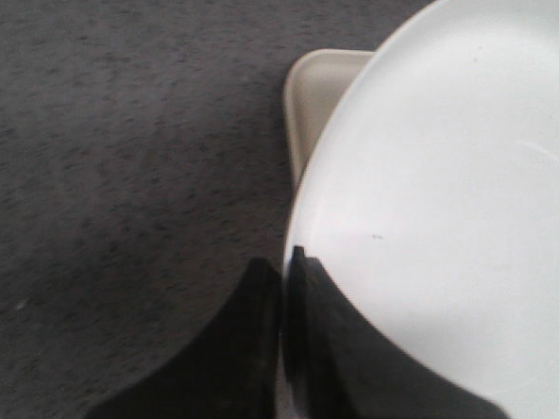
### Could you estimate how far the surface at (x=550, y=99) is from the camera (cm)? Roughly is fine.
~17 cm

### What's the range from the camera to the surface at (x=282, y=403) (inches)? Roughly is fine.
~9 in

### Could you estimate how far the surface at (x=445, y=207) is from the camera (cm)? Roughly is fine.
~16 cm

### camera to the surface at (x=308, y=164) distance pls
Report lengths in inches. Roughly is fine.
~6 in

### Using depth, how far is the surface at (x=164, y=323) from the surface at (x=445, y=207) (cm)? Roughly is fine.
~15 cm

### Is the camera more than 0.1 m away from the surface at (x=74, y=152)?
yes

